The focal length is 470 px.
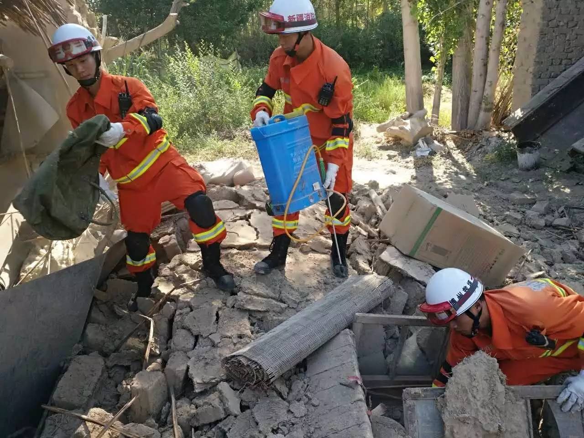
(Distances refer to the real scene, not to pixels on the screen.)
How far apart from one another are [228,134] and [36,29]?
14.8 ft

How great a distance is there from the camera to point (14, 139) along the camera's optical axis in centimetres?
402

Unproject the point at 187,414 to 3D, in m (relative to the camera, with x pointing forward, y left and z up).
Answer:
(2.46, 0.54, -1.01)

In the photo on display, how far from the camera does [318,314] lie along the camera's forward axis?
2.88 m

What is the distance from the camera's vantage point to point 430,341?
335cm

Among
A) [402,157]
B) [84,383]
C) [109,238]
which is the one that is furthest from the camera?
[402,157]

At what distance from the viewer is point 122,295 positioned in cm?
384

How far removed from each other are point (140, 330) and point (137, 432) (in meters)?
1.09

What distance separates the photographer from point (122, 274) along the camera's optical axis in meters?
4.06

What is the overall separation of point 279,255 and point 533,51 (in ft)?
18.7

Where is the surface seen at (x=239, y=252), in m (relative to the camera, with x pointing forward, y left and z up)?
(3.86, 0.43, -0.27)

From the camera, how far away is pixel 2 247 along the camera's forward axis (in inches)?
136

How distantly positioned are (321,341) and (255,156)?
463 cm

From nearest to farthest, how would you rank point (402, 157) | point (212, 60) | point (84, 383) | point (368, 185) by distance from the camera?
point (84, 383)
point (368, 185)
point (402, 157)
point (212, 60)

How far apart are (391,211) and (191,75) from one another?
5.81 meters

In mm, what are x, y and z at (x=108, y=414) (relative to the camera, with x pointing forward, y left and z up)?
(2600, 1008, -1075)

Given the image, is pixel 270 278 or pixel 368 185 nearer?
pixel 270 278

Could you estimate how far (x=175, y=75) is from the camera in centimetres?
859

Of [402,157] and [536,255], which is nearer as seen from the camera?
[536,255]

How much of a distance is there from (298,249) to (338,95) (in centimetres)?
133

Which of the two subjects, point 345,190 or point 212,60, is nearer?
point 345,190

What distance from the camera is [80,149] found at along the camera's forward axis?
104 inches

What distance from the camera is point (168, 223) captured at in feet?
14.2
